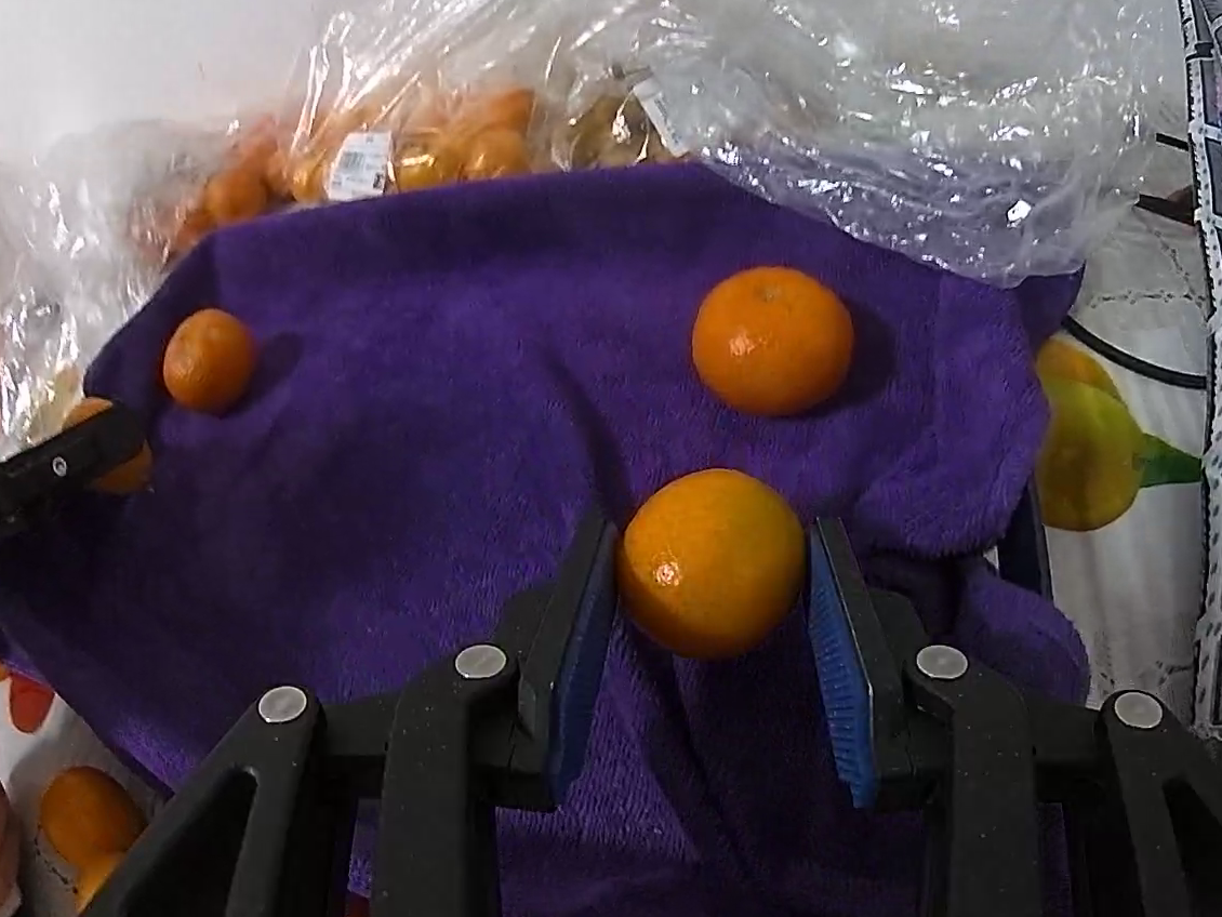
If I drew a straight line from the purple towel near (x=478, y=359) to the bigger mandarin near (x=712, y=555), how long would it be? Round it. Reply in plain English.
The purple towel near (x=478, y=359) and the bigger mandarin near (x=712, y=555) are 13 cm apart.

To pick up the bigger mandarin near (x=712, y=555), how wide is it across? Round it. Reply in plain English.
The breadth of the bigger mandarin near (x=712, y=555) is about 3 cm.

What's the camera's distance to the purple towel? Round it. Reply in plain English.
From where the picture was taken, the purple towel is about 20 cm away.

